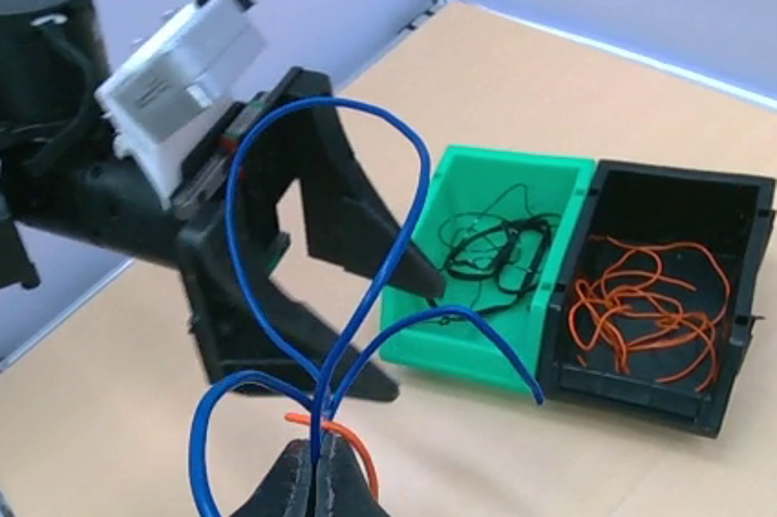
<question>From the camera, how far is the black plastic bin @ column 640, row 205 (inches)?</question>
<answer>21.4 in</answer>
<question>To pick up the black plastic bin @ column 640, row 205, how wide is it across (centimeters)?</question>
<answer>11.7 cm</answer>
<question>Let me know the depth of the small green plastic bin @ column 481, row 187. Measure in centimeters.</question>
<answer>58.6 cm</answer>
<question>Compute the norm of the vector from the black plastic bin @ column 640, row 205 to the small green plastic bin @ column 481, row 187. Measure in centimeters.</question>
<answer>12.3 cm</answer>
